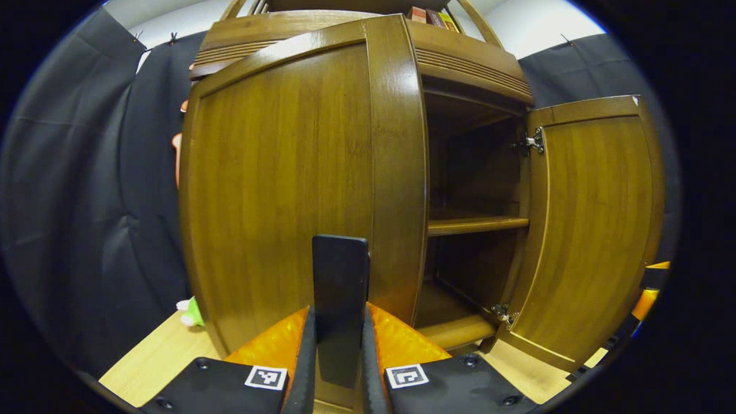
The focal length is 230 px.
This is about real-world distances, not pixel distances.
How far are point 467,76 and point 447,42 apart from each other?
0.084 metres

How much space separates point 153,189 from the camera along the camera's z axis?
59.7 cm

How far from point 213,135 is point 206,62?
0.511 feet

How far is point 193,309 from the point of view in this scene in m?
0.409

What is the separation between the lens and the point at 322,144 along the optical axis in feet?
0.519

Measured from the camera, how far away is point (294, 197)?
167 millimetres

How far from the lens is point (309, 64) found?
0.154 meters

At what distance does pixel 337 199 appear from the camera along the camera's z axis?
0.158 meters

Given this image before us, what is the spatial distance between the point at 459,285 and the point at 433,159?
0.426m

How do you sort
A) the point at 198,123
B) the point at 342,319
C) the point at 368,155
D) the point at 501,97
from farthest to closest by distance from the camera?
the point at 501,97 > the point at 198,123 > the point at 368,155 > the point at 342,319

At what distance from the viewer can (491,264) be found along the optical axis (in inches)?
18.55

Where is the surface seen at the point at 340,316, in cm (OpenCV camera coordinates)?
(-1.3, 7.0, 11.6)

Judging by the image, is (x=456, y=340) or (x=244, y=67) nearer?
(x=244, y=67)

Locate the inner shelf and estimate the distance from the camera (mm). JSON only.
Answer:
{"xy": [474, 224], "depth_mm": 329}

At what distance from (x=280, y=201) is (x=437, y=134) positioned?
1.845ft

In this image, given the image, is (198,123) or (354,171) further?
(198,123)

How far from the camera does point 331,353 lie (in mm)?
119

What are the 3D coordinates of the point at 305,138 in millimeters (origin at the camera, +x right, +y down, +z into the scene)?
(-46, -59, 161)
